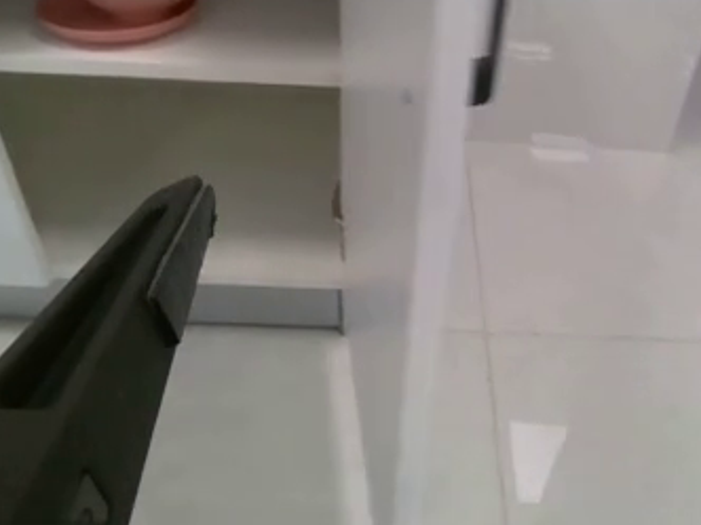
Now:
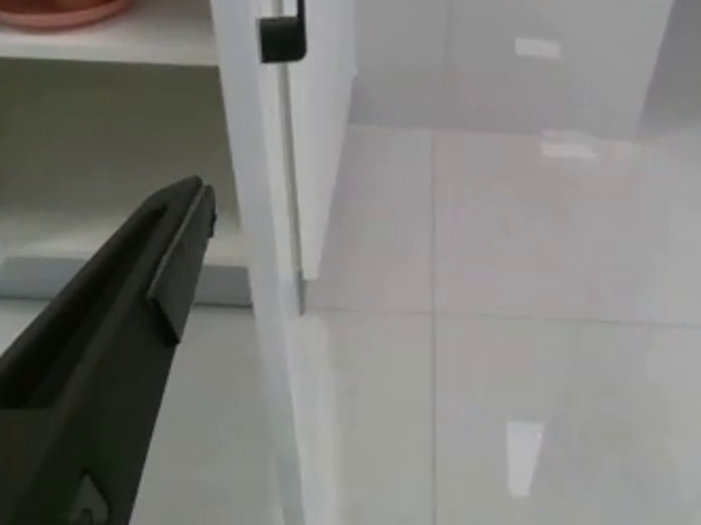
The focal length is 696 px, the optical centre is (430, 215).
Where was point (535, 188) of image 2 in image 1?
[573, 201]
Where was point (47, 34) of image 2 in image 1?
[109, 50]
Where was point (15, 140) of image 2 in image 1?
[51, 154]
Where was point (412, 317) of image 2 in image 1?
[465, 335]
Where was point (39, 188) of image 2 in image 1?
[80, 205]
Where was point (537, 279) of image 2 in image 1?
[585, 294]
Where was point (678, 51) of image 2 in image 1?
[700, 60]
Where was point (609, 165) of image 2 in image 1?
[644, 176]
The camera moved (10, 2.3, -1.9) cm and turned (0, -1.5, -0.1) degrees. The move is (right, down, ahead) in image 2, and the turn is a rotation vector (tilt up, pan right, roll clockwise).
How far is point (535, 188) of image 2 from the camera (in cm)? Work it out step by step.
In image 1: (573, 201)
Lens distortion: small
Without the rotation = (573, 201) rotated by (0, 1.5, 0.1) degrees = (592, 201)
Shift in x = 592 - 535 = 57 px
Pixels from centre = 592 - 430 = 162 px
Depth = (focal length * move right - pixels from centre * move ahead) / shift = (696 * 10 - 162 * (-1.9)) / 57 = (6960 - (-307.8)) / 57 = 7267.8 / 57 = 127.5 cm
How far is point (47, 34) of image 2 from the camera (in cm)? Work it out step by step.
In image 1: (109, 50)
Lens distortion: small
Without the rotation = (109, 50) rotated by (0, 1.5, 0.1) degrees = (131, 51)
Shift in x = 131 - 47 = 84 px
Pixels from centre = 131 - 430 = -299 px
Depth = (focal length * move right - pixels from centre * move ahead) / shift = (696 * 10 - (-299) * (-1.9)) / 84 = (6960 - 568.1) / 84 = 6391.9 / 84 = 76.1 cm
